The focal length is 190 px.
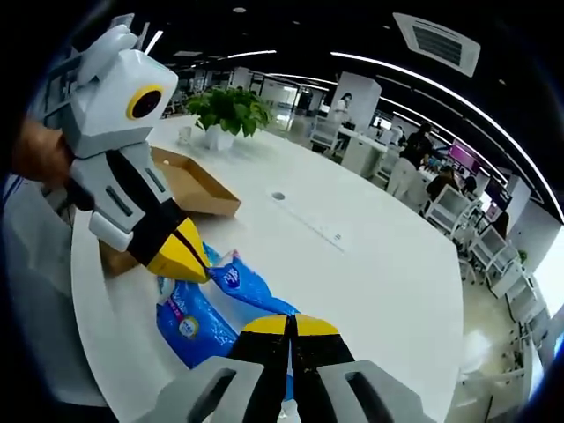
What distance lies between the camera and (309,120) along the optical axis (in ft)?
16.02

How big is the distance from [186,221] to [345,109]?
5.79 metres

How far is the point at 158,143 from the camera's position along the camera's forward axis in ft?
2.35

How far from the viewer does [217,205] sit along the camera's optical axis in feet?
1.15

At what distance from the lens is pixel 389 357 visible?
9.36 inches

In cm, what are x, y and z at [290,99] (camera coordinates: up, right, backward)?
(422.3, -0.3, -513.3)

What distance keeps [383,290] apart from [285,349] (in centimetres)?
37.4

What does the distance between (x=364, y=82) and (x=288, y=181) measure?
5493 mm

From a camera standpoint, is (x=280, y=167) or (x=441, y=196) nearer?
(x=280, y=167)

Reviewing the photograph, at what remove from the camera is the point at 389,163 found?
2544 millimetres

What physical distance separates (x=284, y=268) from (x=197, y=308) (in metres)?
0.25

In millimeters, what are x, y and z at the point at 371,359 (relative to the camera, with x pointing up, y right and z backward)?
(-224, 136, -233)

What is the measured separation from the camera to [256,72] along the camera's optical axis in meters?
4.71

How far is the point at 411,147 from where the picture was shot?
200.4cm

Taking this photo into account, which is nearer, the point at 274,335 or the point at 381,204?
the point at 274,335

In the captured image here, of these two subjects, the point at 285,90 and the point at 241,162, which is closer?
the point at 241,162

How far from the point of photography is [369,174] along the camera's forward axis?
10.420 feet
